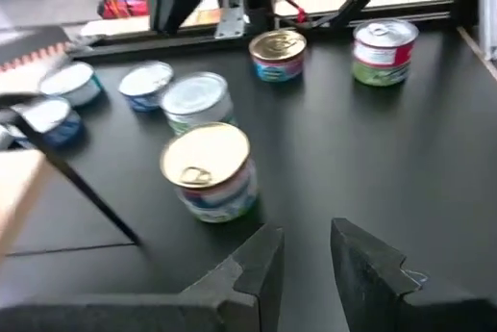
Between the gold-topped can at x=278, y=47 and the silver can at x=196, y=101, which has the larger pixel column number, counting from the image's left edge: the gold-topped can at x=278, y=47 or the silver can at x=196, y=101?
The gold-topped can.
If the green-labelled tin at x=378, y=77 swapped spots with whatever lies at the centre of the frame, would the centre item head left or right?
Right.
